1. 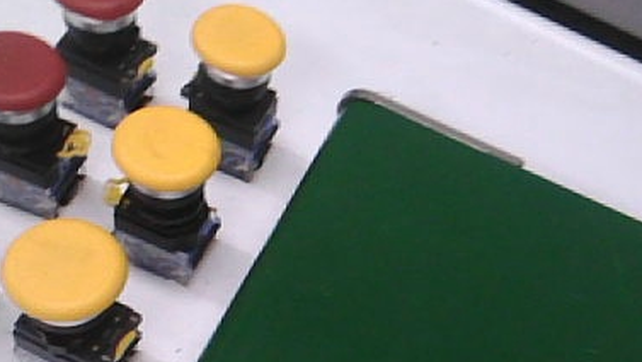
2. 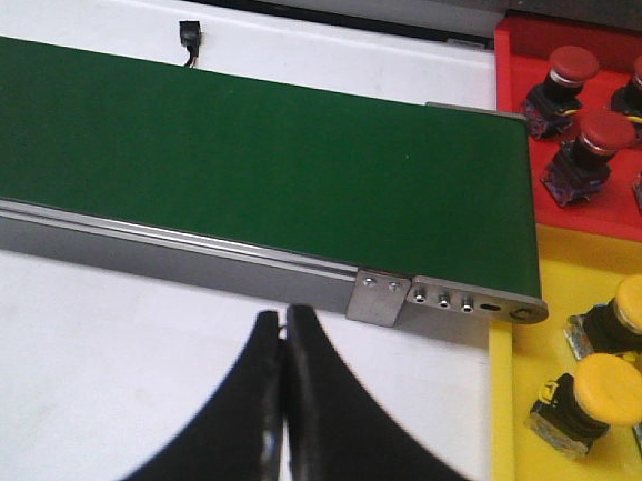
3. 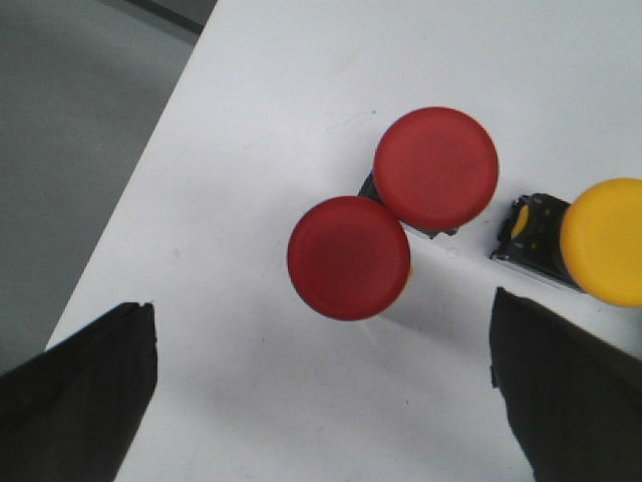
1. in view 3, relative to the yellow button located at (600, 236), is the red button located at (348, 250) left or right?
left
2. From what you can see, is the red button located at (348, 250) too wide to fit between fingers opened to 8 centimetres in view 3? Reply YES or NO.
NO
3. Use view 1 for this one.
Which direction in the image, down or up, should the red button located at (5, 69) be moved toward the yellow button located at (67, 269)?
down
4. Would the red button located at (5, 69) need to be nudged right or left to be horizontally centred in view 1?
right
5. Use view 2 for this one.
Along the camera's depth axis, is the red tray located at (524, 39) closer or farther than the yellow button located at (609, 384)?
farther
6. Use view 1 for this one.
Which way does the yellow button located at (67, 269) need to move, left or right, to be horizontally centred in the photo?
right
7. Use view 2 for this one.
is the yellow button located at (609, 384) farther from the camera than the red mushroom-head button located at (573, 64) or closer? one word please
closer
